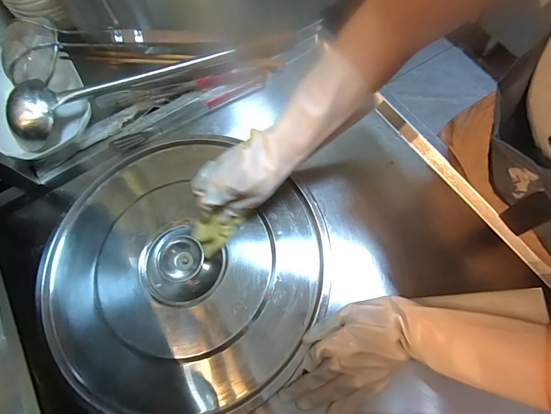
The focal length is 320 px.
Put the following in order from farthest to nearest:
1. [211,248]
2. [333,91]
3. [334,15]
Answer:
[334,15] > [211,248] > [333,91]

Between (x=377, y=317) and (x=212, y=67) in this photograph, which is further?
(x=212, y=67)

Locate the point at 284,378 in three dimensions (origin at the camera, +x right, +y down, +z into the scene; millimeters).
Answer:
(10, 203, 376)

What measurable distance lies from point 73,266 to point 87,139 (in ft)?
0.705

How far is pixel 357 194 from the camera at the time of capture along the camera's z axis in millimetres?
475

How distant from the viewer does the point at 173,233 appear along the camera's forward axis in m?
0.457

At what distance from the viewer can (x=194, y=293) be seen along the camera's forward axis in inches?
17.19

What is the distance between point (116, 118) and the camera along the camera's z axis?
0.533 meters

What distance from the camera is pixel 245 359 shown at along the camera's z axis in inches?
15.35

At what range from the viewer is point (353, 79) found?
0.350m

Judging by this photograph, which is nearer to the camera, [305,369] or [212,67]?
[305,369]

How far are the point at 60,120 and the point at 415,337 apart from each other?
0.601 m

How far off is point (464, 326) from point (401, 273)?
12.0 cm

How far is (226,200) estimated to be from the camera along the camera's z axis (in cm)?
40.1

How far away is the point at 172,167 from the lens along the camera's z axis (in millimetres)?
496

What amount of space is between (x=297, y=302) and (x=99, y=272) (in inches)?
10.73

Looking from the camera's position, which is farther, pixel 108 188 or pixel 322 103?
pixel 108 188

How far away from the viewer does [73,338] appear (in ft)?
1.304

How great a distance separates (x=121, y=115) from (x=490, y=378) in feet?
1.972

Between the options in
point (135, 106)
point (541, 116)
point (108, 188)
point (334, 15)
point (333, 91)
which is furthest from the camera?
point (334, 15)

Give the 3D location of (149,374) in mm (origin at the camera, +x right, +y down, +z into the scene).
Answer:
(-155, 205, 390)

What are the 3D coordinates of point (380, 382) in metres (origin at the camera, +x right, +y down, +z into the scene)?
(0.121, 0.202, 0.367)

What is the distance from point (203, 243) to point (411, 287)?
0.282m
